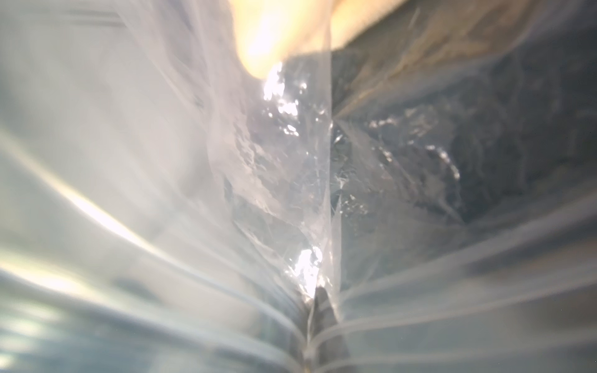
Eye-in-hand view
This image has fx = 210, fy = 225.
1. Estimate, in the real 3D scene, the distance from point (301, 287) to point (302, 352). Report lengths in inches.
2
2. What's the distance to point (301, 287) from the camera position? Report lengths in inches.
4
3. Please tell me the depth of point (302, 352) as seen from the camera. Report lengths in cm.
6
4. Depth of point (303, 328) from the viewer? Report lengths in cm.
7
